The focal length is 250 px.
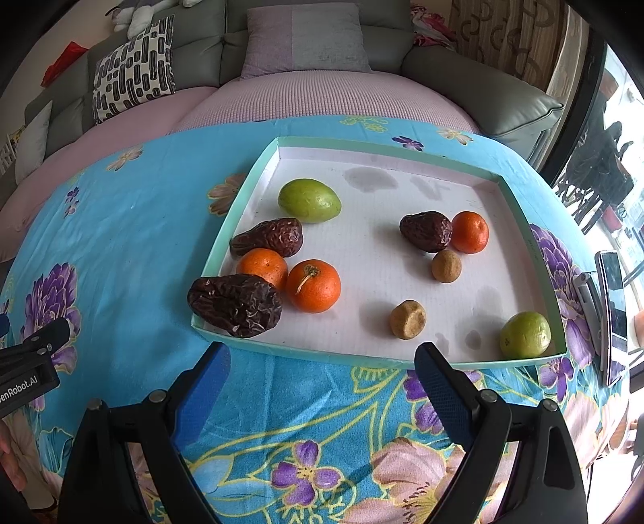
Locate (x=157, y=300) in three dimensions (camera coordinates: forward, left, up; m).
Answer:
(0.175, 0.139, -0.020)

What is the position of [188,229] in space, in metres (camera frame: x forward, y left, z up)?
(0.218, 0.133, 0.047)

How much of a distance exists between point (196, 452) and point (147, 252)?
7.45 inches

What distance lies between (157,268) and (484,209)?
14.19 inches

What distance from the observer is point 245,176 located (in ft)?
0.870

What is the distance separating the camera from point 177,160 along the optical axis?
0.964 ft

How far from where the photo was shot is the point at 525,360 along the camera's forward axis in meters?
0.123

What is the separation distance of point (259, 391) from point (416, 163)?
11.22 inches

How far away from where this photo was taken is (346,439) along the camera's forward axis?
12.8 cm

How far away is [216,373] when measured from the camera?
0.307 ft

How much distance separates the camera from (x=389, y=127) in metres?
0.345

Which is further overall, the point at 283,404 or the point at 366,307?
the point at 366,307

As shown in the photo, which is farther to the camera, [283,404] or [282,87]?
[282,87]

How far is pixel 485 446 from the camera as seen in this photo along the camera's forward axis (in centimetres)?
4.4

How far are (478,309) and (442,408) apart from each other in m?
0.133

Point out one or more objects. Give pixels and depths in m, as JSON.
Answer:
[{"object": "tray", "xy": [306, 350], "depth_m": 0.137}]

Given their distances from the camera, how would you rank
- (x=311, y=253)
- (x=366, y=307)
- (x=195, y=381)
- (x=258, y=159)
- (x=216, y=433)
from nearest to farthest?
(x=195, y=381)
(x=216, y=433)
(x=366, y=307)
(x=311, y=253)
(x=258, y=159)

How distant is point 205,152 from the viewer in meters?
0.300
